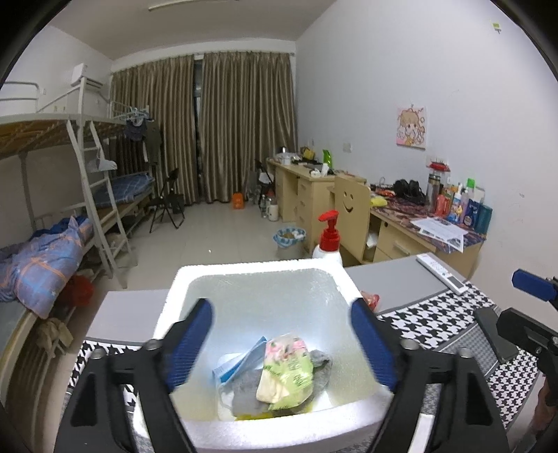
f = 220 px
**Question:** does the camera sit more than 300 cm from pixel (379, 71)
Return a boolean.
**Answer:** false

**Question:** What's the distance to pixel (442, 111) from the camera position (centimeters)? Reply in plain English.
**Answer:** Looking through the camera, pixel (442, 111) is about 86.4 cm away.

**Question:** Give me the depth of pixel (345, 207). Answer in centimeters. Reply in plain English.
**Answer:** The estimated depth of pixel (345, 207) from the camera is 121.3 cm.

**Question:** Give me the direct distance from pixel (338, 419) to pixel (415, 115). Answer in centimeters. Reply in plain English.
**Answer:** The real-world distance between pixel (338, 419) and pixel (415, 115) is approximately 168.8 cm.

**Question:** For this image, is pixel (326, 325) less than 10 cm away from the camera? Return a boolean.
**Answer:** false

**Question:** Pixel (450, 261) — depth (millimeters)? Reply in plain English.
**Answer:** Relative to the camera, pixel (450, 261) sits at a depth of 627 mm.

